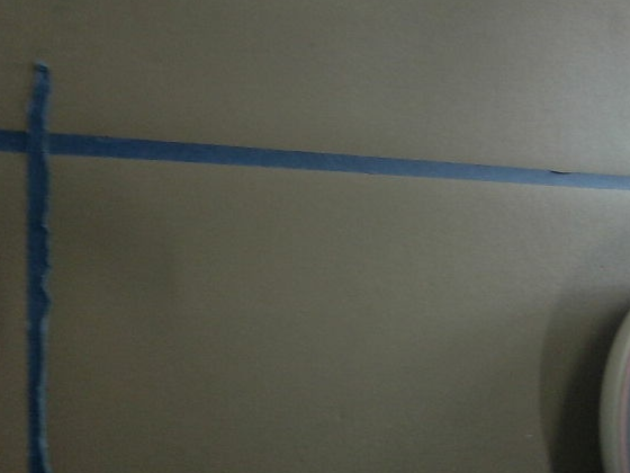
1. Please tell me the depth of point <495, 363> as seen from the camera.
approximately 31.1 centimeters
2. Relative to the camera, is point <568, 198> farther off than point <324, 449>?
yes
3. camera to point <208, 0> distance pls
approximately 27.5 centimeters
4. the depth at point <172, 109>?
approximately 26.4 centimeters
5. How far from the camera would you say point <71, 418> is?
approximately 23.9 centimeters
6. Compute the depth of point <594, 110> in camera coordinates.
approximately 35.2 centimeters
